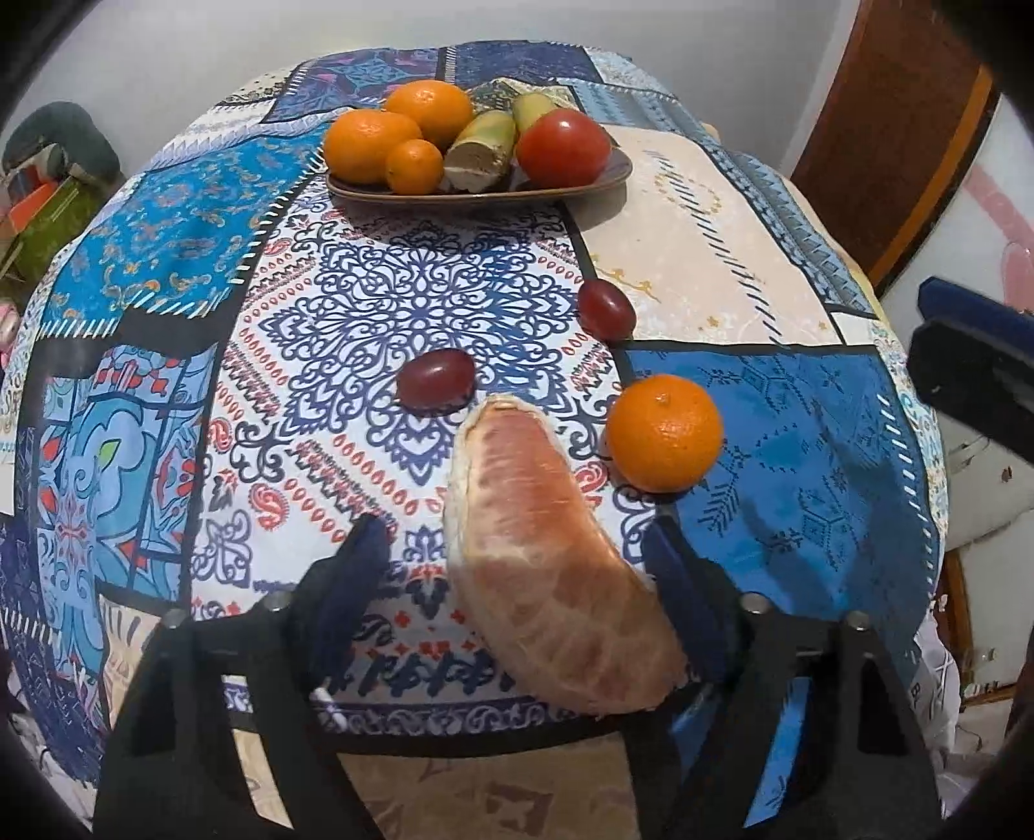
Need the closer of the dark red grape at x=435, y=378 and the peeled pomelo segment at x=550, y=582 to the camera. The peeled pomelo segment
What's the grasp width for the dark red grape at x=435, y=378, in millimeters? 28 millimeters
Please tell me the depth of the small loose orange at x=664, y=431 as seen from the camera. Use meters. 0.107 meters
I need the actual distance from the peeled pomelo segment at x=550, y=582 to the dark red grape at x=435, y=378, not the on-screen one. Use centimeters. 7.6 centimeters
